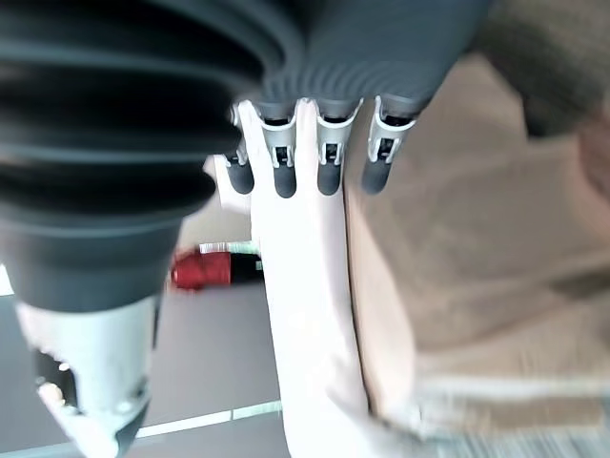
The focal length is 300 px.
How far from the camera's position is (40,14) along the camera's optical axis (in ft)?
0.14

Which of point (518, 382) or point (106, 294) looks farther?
point (518, 382)

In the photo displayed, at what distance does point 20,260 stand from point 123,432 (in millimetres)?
64

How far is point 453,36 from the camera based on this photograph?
0.221 ft

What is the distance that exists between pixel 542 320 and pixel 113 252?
1.176 ft

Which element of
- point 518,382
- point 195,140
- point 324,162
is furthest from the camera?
point 518,382

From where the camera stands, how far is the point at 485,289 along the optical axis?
0.30 meters

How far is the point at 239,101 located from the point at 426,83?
0.05m

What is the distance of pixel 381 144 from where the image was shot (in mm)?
133

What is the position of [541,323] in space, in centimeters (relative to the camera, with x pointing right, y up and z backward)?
(23.6, -7.5, -28.0)

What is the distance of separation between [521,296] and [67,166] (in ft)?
1.21

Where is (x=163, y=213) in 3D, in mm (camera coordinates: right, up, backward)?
(-26, 6, -63)

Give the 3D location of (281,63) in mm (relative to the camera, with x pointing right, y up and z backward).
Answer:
(-2, 44, -73)

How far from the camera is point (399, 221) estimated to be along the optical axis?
375 mm

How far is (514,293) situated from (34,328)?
1.199 ft

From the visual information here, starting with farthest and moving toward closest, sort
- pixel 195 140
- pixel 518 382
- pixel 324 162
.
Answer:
pixel 518 382 → pixel 324 162 → pixel 195 140

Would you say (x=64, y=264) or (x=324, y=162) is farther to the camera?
(x=324, y=162)

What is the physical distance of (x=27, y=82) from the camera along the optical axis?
4.7cm

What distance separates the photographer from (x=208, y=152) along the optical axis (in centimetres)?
6.6

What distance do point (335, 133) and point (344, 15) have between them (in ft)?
0.27

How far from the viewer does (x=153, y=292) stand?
0.08m

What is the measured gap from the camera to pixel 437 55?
0.07 meters

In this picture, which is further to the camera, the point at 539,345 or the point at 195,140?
the point at 539,345
